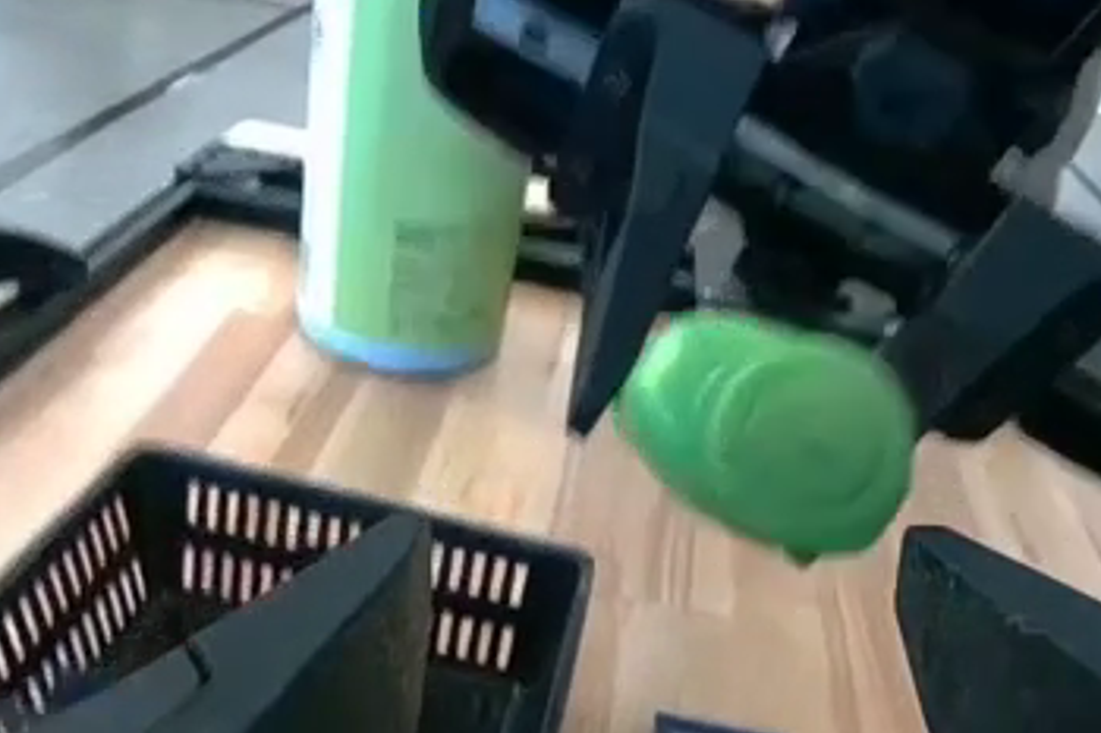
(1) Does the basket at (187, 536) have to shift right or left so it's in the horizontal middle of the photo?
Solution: right
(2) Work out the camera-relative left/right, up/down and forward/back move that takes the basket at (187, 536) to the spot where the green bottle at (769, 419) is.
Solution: right 150 mm; up 41 mm; back 226 mm
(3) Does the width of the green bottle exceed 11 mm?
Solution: yes
